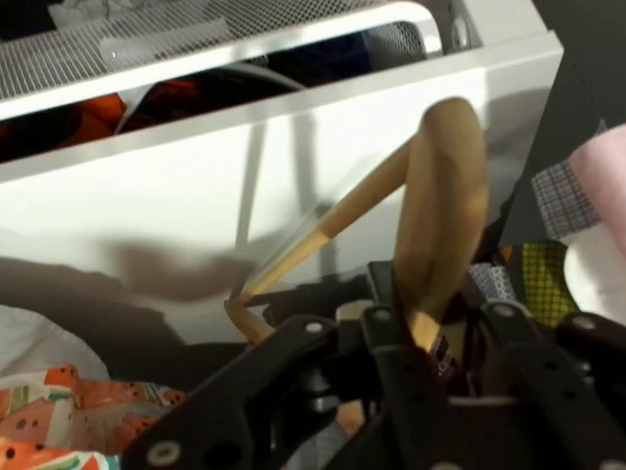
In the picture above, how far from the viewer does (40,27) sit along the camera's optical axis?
1.720ft

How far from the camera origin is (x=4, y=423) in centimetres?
30.0

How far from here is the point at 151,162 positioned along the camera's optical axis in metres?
0.29

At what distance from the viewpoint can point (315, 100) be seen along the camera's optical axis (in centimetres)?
27.5

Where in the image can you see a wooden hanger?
(443, 176)

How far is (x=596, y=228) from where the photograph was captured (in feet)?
0.82

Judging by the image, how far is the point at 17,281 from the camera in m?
0.39

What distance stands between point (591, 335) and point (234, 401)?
84 millimetres

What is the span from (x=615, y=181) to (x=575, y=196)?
0.08m

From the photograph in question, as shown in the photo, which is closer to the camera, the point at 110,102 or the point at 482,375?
the point at 482,375

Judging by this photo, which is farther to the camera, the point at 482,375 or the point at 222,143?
the point at 222,143

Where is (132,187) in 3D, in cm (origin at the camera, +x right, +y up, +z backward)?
(-11.5, 3.1, -31.1)

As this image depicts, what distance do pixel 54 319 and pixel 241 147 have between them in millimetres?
293

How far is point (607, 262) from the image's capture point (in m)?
0.24

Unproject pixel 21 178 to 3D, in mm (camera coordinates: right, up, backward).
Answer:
(-174, 34, -294)

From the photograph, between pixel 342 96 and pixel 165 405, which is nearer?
pixel 342 96

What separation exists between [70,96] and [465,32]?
26.0 cm

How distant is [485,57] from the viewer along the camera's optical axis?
0.27 meters
